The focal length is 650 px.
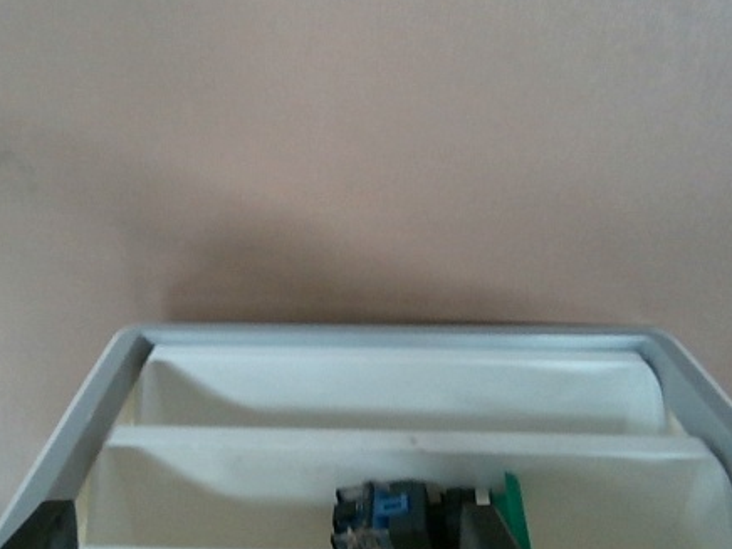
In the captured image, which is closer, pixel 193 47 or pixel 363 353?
pixel 193 47

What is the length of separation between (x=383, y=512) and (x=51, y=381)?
0.22m

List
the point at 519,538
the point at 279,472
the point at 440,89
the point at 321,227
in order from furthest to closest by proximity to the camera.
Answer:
the point at 321,227 > the point at 440,89 > the point at 279,472 > the point at 519,538

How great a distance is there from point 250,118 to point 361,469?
16.7cm

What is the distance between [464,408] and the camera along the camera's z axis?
0.34 meters

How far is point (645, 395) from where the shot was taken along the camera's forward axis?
326 mm

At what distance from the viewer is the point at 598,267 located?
0.33m

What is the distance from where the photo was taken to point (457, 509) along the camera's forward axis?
0.864 ft

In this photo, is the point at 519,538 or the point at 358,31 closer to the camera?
the point at 519,538

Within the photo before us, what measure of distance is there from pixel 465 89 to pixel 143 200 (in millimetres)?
165

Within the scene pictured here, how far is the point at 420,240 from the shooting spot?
1.078ft

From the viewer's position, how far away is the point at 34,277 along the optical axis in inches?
13.47

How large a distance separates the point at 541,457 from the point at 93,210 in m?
0.24

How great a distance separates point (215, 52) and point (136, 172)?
0.07 metres

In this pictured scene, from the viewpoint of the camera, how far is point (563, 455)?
269 mm

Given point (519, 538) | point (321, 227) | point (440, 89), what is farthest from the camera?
point (321, 227)

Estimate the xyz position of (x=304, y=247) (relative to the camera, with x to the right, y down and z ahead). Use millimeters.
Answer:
(-32, -14, 332)

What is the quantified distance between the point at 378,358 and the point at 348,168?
3.75 inches

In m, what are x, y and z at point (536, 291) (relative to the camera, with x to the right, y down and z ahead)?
(0.086, 0.009, 0.339)

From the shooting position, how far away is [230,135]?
308 mm

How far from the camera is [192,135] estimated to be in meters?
0.31

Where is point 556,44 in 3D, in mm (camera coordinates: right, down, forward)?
(81, -99, 290)

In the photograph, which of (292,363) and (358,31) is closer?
(358,31)
